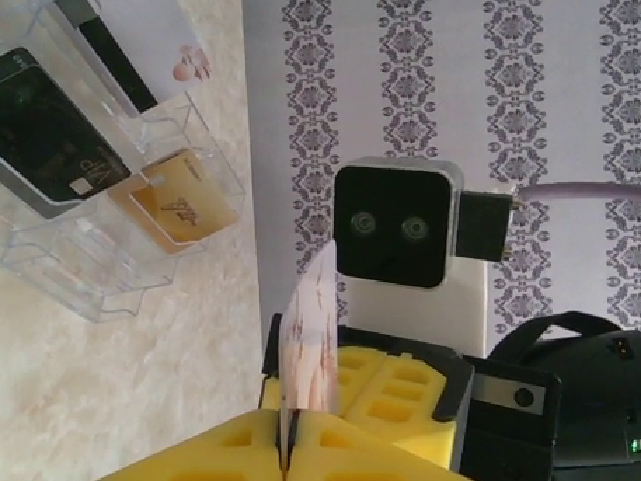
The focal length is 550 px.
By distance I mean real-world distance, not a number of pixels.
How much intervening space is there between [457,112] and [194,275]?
41.2cm

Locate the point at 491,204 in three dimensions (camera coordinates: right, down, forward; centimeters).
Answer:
(5.7, -1.2, 18.8)

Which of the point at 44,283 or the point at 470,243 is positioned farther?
the point at 44,283

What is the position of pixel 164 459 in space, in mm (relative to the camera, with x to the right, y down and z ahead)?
(-21, 29, 71)

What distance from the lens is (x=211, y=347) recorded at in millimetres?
570

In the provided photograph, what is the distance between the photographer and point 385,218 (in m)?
0.19

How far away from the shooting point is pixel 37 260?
0.32m

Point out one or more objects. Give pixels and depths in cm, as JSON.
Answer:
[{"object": "white striped card", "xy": [136, 24], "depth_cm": 25.9}, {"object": "dark card", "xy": [38, 136], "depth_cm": 24.9}, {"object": "gold card", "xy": [178, 199], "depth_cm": 34.3}]

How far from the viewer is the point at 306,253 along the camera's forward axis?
77.9 cm

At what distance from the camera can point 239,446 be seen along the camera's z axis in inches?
3.06

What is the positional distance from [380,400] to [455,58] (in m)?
0.67

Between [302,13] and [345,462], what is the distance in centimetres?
77.8

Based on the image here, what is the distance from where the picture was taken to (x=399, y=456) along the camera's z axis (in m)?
0.07

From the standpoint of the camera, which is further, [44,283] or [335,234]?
[44,283]

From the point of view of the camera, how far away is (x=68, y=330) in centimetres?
34.5

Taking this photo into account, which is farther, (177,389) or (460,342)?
(177,389)

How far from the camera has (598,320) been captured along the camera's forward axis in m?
0.27

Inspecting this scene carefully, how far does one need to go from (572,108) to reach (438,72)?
0.563ft
